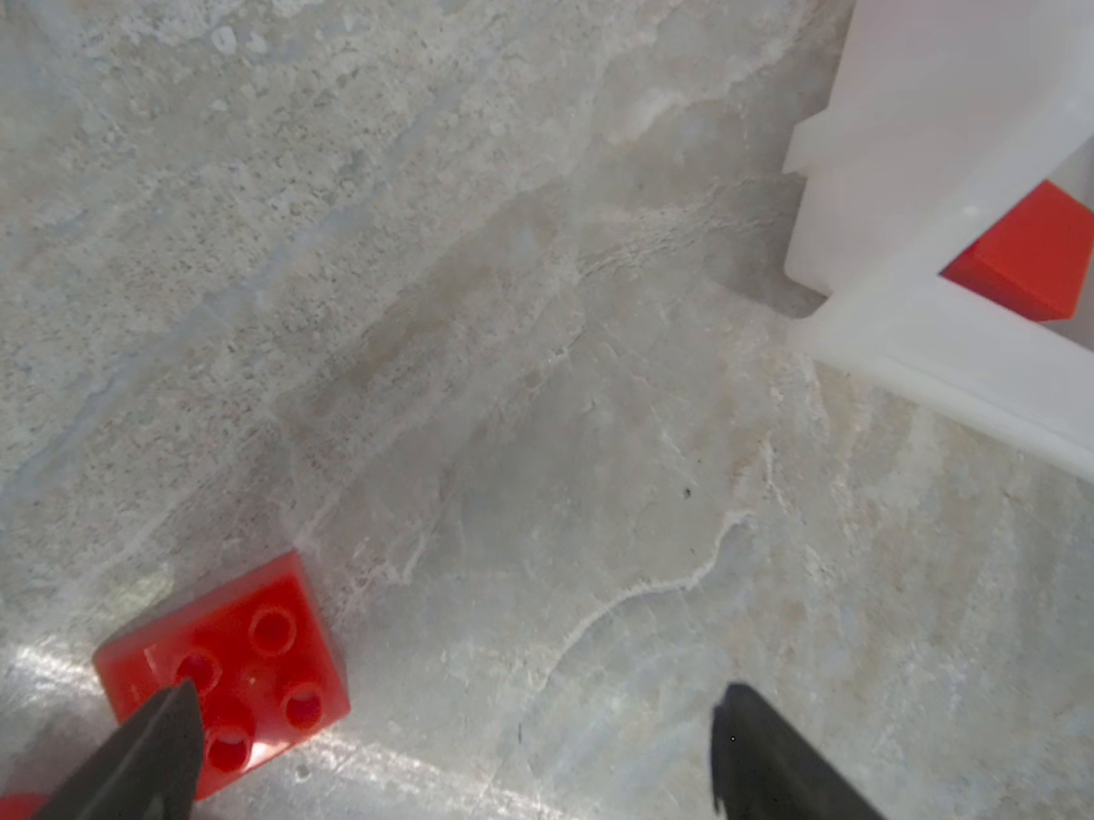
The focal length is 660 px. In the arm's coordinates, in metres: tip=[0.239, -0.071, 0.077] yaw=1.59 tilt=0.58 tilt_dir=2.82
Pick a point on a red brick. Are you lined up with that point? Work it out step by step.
Red brick: pixel (258, 649)
Spot straight below the gripper: (389, 588)
Offset right in the picture ~ -0.029 m
Offset up in the picture ~ -0.003 m
Picture right, in the arm's axes = (cos(yaw), sin(yaw)) = (cos(1.59), sin(1.59)) = (-0.019, 1.000)
Picture up, in the arm's axes = (-sin(yaw), cos(yaw)) = (-1.000, -0.019)
Move = offset right * picture right + offset up * picture up = -0.029 * (-0.019, 1.000) + (-0.003) * (-1.000, -0.019) = (0.004, -0.029) m
Target = tip + move = (0.239, -0.071) + (0.004, -0.029) = (0.243, -0.100) m
Distance to move = sqrt(0.004**2 + (-0.029)**2) = 0.029 m
Lined up (within 0.02 m)? 0.029 >= 0.02, so no
